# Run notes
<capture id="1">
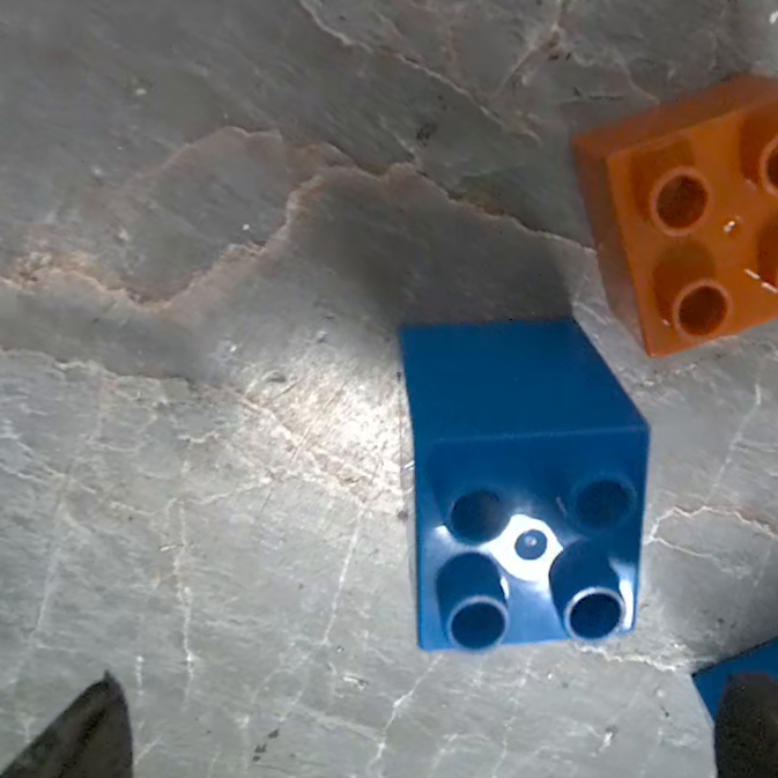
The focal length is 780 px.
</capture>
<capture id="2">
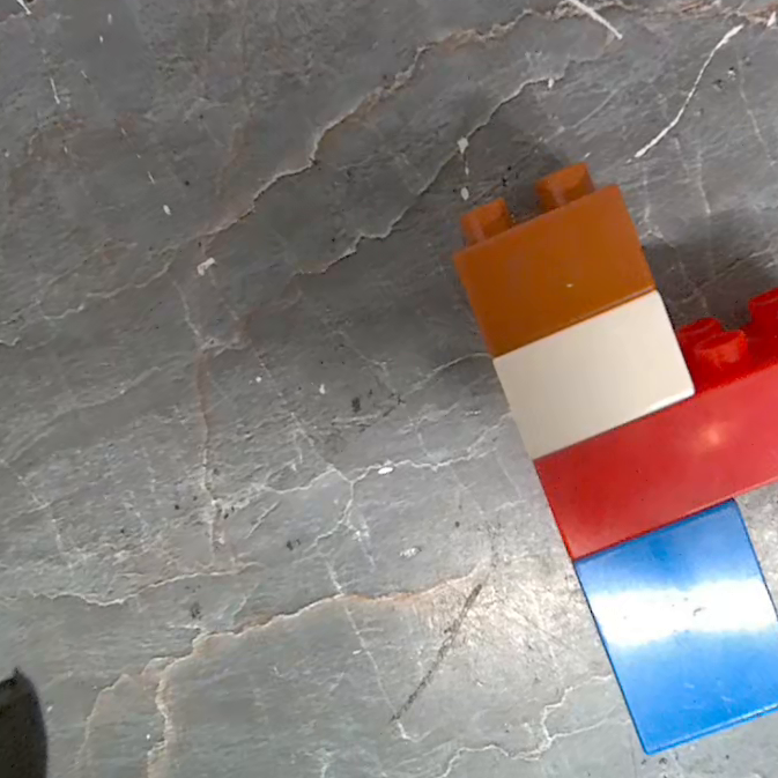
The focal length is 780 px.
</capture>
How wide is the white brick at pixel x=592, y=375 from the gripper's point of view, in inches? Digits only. 0.7
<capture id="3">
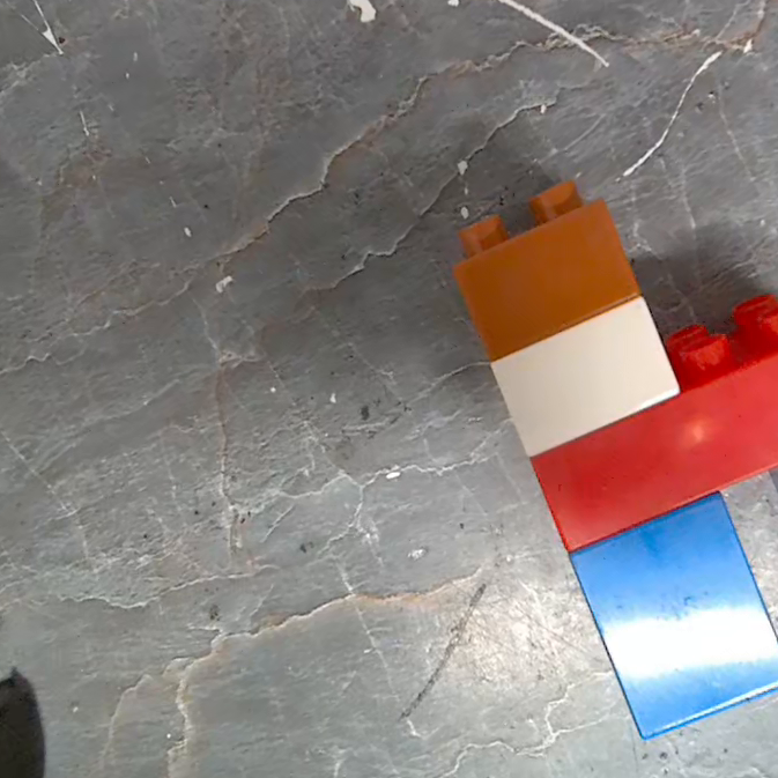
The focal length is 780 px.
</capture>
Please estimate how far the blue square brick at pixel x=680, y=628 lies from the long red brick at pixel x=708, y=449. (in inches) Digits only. 1.3
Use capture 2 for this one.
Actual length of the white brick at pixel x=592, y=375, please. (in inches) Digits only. 1.2
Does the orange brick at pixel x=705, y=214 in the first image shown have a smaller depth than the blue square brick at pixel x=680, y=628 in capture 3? Yes
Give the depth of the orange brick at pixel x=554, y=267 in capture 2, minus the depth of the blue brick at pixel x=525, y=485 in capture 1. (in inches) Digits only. 1.4
